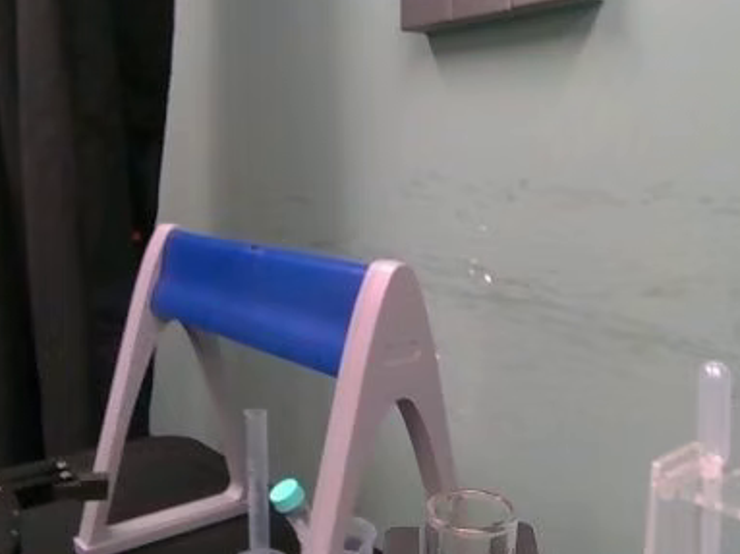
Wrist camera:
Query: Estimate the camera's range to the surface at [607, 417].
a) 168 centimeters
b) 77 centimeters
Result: b
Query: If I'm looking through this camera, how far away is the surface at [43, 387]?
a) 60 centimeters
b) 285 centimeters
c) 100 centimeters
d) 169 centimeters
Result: c
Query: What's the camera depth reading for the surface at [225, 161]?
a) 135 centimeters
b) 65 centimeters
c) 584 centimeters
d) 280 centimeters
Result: a
